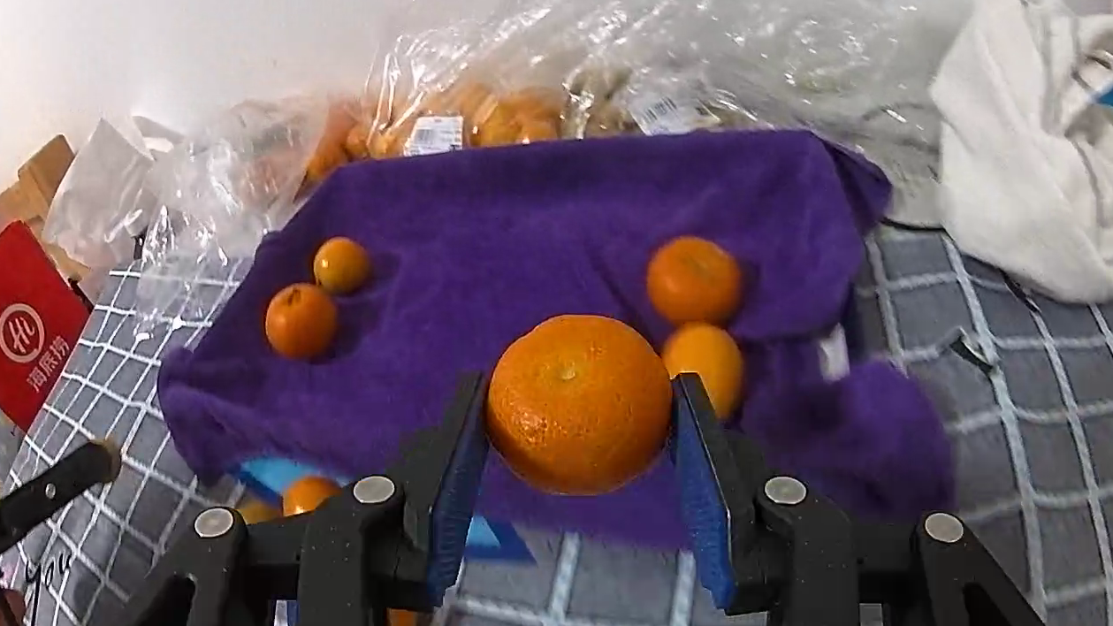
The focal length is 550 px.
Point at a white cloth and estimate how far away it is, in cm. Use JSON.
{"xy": [1042, 191], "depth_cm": 17.4}
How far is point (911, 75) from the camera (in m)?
0.32
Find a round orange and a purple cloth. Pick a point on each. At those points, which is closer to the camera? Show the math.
Round orange: pixel (580, 394), depth ≈ 10.1 cm
Purple cloth: pixel (482, 242), depth ≈ 31.9 cm
Comparison: 10.1 < 31.9
Answer: round orange
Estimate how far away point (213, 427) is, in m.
0.22
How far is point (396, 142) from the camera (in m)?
0.42
